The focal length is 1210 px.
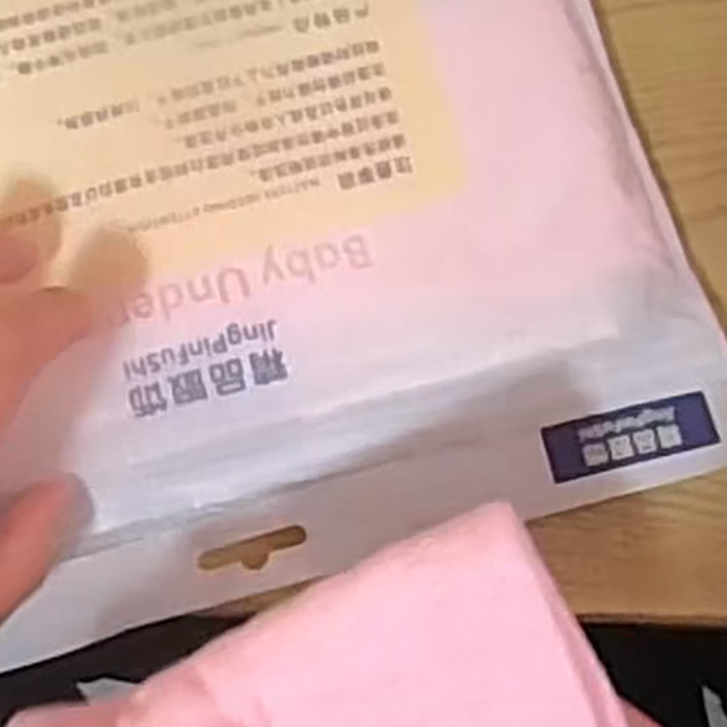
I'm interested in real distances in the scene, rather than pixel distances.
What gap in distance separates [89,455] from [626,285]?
0.16m

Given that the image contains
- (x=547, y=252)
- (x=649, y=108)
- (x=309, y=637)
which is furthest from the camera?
(x=649, y=108)

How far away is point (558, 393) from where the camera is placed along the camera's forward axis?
34.4 cm

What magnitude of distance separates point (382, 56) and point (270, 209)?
0.06 m

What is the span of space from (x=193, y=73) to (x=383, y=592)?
0.16m

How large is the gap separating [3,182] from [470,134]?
13.3cm

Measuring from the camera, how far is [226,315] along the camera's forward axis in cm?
33.8

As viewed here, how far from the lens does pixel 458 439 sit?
0.34m

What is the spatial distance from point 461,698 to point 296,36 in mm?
191

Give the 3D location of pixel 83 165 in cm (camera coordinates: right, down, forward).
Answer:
(-7.8, -5.5, 34.1)

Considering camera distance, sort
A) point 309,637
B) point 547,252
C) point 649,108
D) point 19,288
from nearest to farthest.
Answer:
point 309,637, point 19,288, point 547,252, point 649,108

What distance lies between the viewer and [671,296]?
352 mm

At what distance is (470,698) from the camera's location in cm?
26.2

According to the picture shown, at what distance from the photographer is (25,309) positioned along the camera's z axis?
28.5cm

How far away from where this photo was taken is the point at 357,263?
0.34 meters

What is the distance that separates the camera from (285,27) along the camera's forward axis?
348 mm

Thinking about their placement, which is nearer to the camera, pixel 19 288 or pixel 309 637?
pixel 309 637

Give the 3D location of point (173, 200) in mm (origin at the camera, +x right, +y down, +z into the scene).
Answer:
(-53, -46, 340)

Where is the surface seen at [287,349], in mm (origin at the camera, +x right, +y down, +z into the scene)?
(-21, -4, 339)

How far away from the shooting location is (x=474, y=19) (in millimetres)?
351

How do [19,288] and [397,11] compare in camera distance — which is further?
[397,11]

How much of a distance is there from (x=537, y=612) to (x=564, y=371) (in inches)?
3.80
